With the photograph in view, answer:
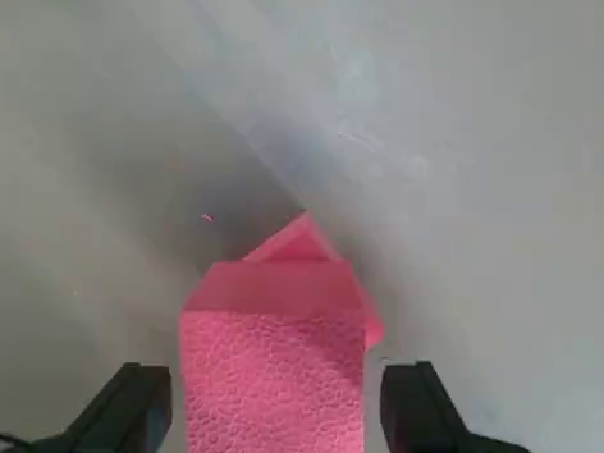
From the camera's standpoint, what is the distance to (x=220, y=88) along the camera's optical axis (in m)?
0.260

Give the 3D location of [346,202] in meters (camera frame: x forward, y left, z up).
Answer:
(0.269, -0.024, 0.013)

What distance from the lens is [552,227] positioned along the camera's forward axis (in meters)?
0.270

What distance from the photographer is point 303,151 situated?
26.5 centimetres

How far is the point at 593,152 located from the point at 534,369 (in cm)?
12.7

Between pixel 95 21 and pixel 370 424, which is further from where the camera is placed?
pixel 370 424

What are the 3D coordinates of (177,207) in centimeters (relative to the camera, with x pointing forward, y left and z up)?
(27.1, 6.8, 1.0)

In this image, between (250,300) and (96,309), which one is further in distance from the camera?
(96,309)

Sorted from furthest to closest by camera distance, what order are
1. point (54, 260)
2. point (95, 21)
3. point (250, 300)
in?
point (54, 260)
point (95, 21)
point (250, 300)

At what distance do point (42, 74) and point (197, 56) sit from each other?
0.082 metres

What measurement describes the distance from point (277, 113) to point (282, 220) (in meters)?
0.058

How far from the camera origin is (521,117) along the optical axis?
26.0 cm

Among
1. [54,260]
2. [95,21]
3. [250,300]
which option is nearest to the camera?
[250,300]

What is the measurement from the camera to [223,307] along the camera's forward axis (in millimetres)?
158

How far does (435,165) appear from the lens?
265mm

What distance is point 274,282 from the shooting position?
187 millimetres

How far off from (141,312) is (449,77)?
0.212 meters

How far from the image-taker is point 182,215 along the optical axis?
0.271m

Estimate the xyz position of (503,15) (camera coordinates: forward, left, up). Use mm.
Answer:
(252, -105, 109)

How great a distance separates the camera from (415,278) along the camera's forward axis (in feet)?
0.906

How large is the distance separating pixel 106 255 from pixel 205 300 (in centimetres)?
13.4

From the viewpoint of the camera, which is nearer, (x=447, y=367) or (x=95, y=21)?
(x=95, y=21)

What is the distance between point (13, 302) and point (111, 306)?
0.183 feet
